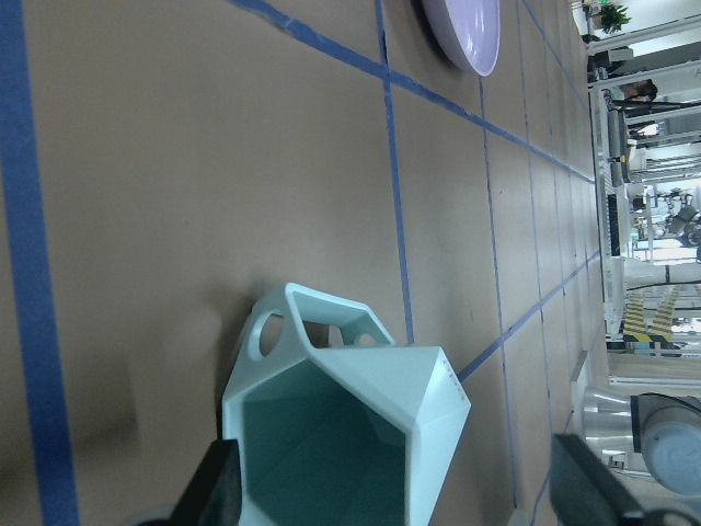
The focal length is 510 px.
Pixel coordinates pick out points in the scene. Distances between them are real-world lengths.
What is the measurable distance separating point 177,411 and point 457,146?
1.223 feet

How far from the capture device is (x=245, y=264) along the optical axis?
0.214 metres

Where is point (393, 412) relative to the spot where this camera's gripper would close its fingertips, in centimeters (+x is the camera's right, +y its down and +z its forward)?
(0.1, -0.9, 0.6)

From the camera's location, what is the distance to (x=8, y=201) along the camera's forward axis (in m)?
0.135

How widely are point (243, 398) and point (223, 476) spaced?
0.226 ft

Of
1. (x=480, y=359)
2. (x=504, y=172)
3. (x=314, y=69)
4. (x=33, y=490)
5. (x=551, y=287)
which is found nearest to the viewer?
(x=33, y=490)

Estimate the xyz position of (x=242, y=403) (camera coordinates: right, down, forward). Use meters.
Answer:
(-0.043, 0.054, 0.198)

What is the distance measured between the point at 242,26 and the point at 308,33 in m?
0.054

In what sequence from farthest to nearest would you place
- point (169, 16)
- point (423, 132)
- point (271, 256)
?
point (423, 132)
point (271, 256)
point (169, 16)

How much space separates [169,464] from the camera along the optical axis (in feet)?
0.571

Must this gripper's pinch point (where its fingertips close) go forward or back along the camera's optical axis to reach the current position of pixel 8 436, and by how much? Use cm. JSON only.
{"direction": "back", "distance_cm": 2.9}

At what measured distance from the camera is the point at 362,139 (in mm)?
311

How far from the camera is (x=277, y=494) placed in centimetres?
20.8

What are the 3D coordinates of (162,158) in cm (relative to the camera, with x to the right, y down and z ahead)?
(-6.8, -3.8, 18.1)

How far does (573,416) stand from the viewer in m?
0.975

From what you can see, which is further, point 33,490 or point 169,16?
point 169,16

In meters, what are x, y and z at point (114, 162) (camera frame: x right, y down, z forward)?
(-0.077, -0.033, 0.164)

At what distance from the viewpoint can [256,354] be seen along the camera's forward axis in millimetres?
199

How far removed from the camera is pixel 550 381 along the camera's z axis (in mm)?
796

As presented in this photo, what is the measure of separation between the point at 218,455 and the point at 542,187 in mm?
830

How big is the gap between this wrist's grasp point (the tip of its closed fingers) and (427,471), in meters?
0.024

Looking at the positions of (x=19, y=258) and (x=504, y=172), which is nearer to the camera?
(x=19, y=258)

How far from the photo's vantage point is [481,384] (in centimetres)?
49.0

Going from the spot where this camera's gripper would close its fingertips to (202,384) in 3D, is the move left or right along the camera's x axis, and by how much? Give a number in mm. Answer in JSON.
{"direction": "left", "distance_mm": 69}

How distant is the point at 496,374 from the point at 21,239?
48.4 cm

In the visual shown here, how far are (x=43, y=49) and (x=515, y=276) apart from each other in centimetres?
57.9

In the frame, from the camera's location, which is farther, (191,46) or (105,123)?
(191,46)
